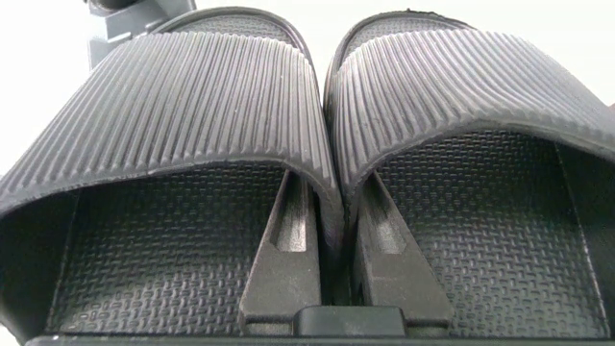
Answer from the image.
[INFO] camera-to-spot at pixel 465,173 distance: 133 mm
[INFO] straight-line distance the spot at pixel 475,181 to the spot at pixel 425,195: 26 mm
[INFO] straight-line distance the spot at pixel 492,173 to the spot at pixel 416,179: 37 mm
